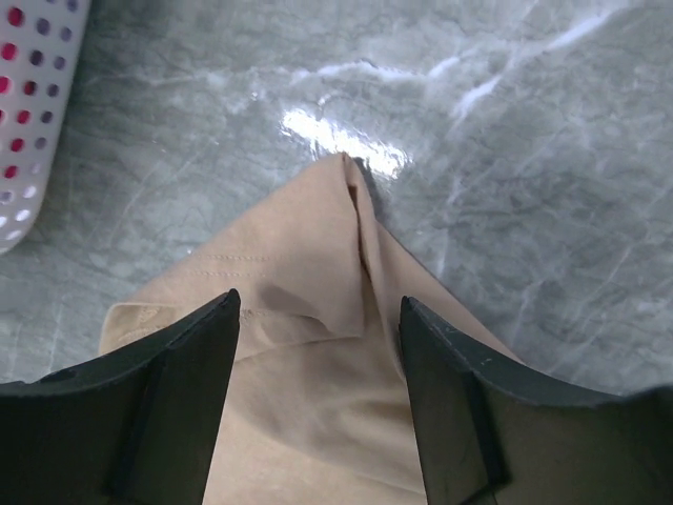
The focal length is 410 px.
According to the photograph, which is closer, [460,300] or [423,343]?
[423,343]

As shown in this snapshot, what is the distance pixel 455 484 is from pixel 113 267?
6.93 inches

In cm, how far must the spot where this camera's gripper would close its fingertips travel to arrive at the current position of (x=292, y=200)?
4.3

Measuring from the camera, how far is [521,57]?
0.142m

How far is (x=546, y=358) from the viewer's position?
0.157 meters

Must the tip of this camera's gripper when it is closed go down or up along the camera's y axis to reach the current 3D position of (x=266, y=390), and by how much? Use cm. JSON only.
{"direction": "down", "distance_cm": 4.1}

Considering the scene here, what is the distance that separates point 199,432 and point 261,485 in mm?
109

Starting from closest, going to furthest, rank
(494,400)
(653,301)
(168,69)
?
(494,400) → (653,301) → (168,69)

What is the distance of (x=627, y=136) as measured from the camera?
0.457 feet

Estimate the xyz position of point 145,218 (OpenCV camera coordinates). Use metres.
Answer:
(-0.086, -0.017, 0.186)

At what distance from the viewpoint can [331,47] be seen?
15.6 cm

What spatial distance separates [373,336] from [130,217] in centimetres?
12.2

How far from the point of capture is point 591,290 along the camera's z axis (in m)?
0.150

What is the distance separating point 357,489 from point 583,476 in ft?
0.529

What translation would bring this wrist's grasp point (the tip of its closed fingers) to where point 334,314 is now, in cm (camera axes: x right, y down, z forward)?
(0.6, 0.5, 1.2)

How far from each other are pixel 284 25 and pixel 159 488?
0.157 metres

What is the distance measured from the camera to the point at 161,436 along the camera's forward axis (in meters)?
0.085

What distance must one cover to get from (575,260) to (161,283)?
16.7 cm

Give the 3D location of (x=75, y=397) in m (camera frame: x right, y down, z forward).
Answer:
(-0.036, 0.020, 0.057)

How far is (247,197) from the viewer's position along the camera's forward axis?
0.173 metres

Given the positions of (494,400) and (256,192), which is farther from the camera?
(256,192)

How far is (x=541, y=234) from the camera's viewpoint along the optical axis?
5.93 inches

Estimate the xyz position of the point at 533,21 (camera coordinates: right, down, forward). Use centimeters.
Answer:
(6.8, -8.0, 14.0)

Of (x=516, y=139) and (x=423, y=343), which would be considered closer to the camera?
(x=423, y=343)

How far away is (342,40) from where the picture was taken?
15.5 cm

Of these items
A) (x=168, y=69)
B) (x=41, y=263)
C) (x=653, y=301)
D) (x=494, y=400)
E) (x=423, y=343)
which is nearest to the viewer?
(x=494, y=400)

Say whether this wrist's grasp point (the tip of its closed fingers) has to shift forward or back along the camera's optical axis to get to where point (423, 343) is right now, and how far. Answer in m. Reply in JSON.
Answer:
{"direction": "back", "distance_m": 0.038}
